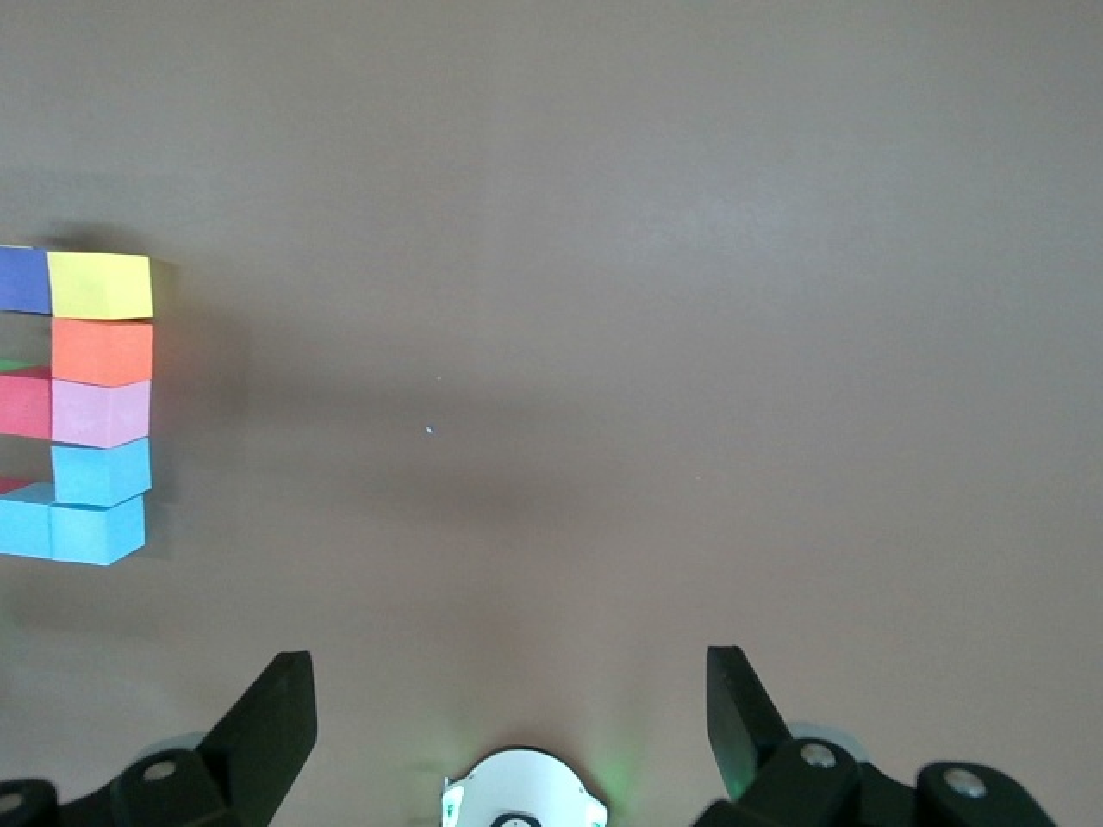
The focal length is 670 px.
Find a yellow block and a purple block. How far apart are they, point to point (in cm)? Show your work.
Yellow block: at (93, 285), depth ≈ 62.6 cm
Purple block: at (24, 271), depth ≈ 62.8 cm
Difference across the image ≈ 6.8 cm
Depth difference = 62.8 - 62.6 = 0.2 cm
Total distance = √(difference across the image² + depth difference²) = √(6.8² + 0.2²) = 6.8 cm
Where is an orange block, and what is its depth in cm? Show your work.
Pixel: (109, 354)
Opposite edges: (100, 384), (103, 320)
Span in the image = √((103 - 100)² + (384 - 320)²) = 64 px
Real span ≈ 6.2 cm
Depth = focal length · real span / span in the image = 670 · 6.2 / 64 = 64.9 cm
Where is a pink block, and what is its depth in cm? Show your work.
Pixel: (100, 417)
Opposite edges: (101, 386), (101, 447)
Span in the image = 447 - 386 = 61 px
Real span ≈ 6.1 cm
Depth = focal length · real span / span in the image = 670 · 6.1 / 61 = 67.0 cm
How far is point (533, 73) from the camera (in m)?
0.622
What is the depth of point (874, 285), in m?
0.636
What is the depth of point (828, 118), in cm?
61.1
